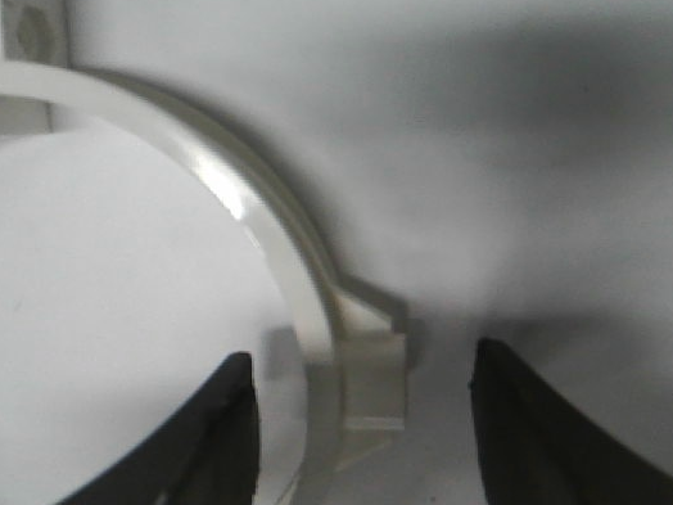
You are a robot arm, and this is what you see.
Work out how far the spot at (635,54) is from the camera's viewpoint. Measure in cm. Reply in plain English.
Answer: The spot at (635,54) is at a depth of 11.0 cm.
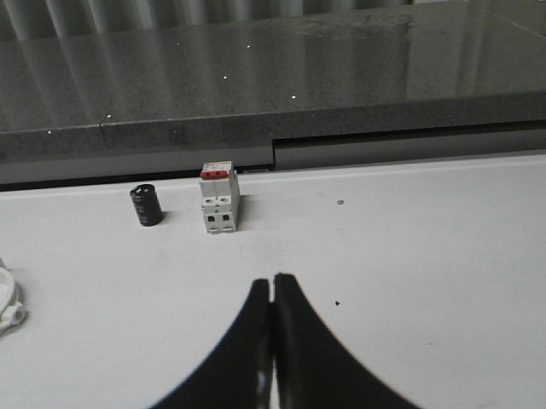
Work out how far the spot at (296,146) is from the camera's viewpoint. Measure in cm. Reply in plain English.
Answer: The spot at (296,146) is at a depth of 60.4 cm.
